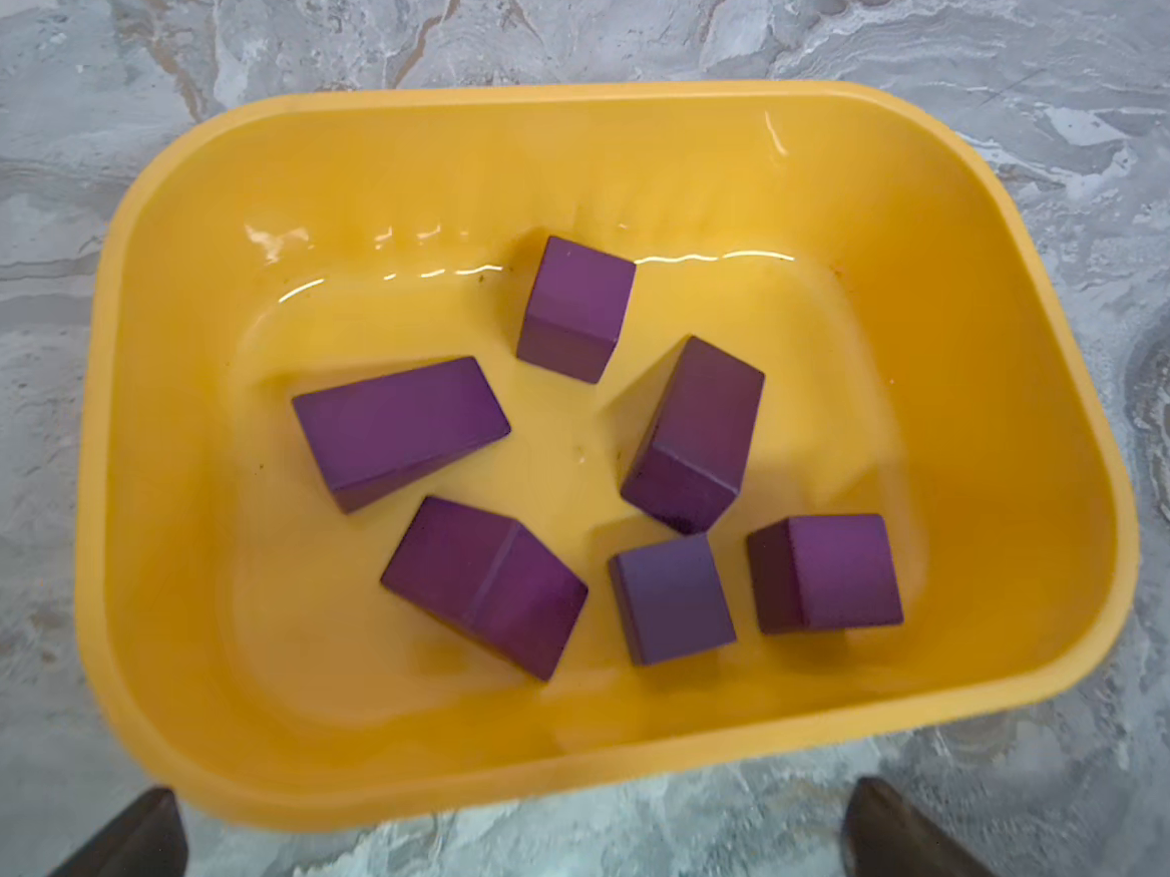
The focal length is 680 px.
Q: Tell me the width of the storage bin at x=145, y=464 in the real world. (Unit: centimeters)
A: 16 cm
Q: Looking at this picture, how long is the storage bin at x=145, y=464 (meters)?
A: Approximately 0.25 m.
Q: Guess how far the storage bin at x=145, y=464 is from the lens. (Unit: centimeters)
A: The camera is 16 cm from the storage bin at x=145, y=464.
